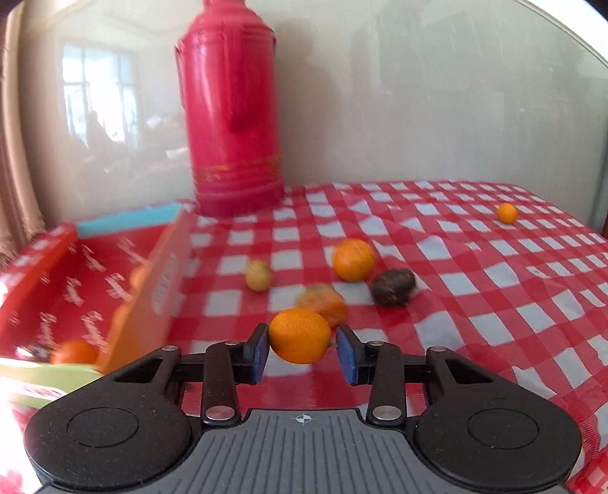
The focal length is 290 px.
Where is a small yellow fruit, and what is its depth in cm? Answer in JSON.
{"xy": [258, 274], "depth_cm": 23.7}
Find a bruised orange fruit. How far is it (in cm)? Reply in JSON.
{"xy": [323, 302], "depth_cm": 18.8}
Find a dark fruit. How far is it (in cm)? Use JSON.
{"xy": [393, 285], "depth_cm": 20.6}
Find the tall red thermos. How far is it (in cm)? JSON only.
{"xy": [230, 110], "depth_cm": 31.9}
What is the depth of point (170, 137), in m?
0.463
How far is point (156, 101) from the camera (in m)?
0.423
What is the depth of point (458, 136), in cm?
50.3
